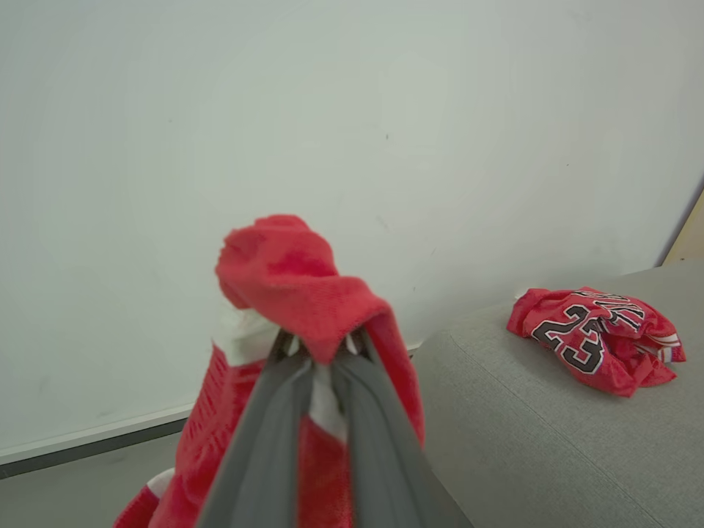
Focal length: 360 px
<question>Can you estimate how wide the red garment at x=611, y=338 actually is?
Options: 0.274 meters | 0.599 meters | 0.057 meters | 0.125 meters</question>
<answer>0.125 meters</answer>
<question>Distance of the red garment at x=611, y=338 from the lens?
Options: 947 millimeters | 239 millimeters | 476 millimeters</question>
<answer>476 millimeters</answer>
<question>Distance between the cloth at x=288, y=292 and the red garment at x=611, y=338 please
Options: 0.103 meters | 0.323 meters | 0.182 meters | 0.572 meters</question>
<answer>0.572 meters</answer>
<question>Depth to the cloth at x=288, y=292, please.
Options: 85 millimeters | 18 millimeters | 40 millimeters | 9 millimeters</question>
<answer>85 millimeters</answer>
